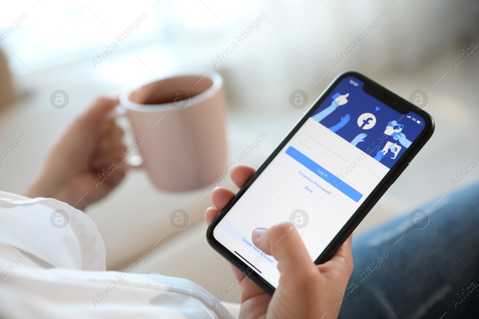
> How far into the scene is the smartphone seen at (x=323, y=175), counting from the camera, in centimetres?
25.1 cm
> I'd like to know the width of the smartphone seen at (x=323, y=175). Use centimetres.
6.2 cm
